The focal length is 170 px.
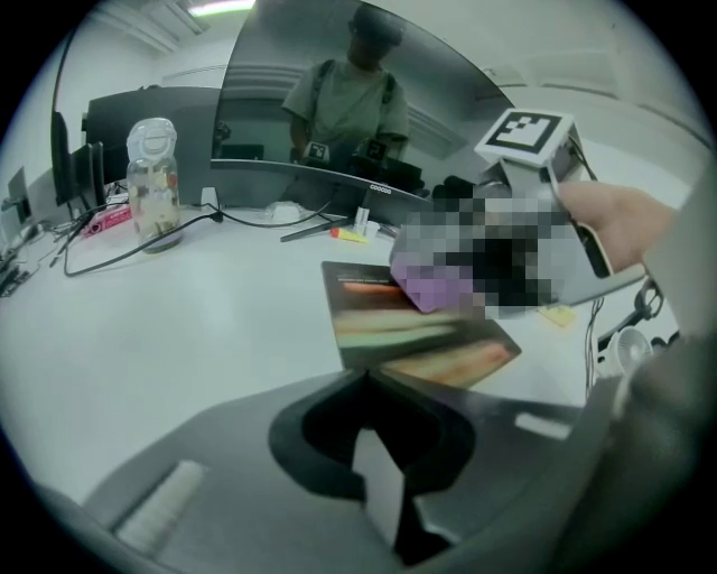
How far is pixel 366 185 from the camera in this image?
0.956 ft

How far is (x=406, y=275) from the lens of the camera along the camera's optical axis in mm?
181

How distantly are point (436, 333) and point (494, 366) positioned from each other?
0.077m

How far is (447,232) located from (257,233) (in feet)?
0.969

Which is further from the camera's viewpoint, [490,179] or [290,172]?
[290,172]

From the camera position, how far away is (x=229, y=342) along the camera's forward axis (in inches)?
4.28

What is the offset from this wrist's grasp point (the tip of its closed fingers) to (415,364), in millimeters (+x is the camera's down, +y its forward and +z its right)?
(13, 22, 37)

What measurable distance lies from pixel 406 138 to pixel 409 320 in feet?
1.064

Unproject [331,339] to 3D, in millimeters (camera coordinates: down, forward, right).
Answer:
(44, 137, -25)

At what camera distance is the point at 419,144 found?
262 millimetres

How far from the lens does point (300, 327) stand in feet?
0.456

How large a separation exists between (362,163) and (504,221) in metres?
0.265

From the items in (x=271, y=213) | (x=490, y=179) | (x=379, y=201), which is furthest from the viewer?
(x=379, y=201)

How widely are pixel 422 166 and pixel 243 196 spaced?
1.354 feet

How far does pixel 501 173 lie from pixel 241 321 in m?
0.237

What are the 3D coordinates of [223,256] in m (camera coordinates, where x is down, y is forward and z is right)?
(-0.041, 0.191, -0.187)

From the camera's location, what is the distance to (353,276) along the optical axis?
0.223m

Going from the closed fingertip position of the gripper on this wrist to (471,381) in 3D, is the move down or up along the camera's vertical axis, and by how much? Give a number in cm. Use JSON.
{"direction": "down", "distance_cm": 3.3}

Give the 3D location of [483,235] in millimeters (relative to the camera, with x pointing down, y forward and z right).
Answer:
(-39, 110, 93)

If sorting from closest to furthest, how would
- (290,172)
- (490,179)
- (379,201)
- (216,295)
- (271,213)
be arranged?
1. (490,179)
2. (216,295)
3. (290,172)
4. (271,213)
5. (379,201)

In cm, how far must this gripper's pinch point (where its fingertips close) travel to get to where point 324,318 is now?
6.5

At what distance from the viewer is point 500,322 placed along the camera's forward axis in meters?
0.222

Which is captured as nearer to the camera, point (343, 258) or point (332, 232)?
point (343, 258)

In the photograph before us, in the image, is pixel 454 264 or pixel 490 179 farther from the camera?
pixel 454 264

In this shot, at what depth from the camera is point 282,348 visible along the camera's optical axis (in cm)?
12.0

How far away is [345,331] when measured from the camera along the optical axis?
5.73 inches

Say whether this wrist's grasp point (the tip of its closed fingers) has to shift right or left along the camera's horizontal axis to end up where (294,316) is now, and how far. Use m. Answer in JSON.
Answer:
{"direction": "left", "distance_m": 0.069}
